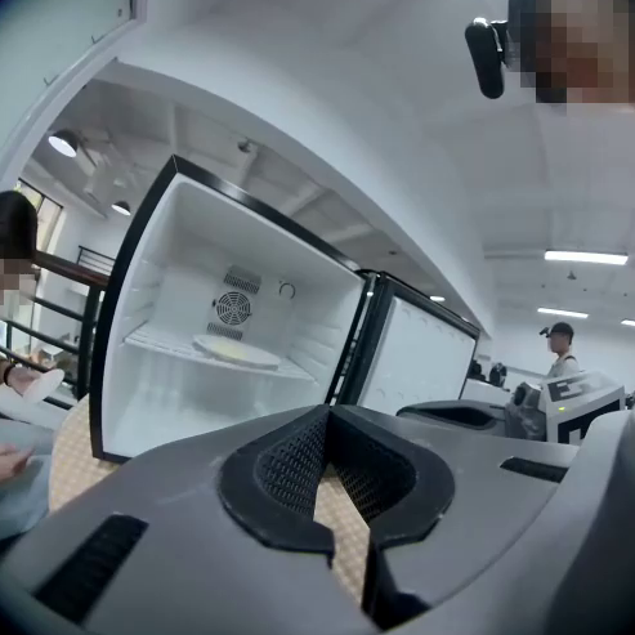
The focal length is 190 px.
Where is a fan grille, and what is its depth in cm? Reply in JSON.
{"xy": [235, 305], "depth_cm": 44.8}
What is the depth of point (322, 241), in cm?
33.3
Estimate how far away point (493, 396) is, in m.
1.083
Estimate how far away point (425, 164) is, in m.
1.895
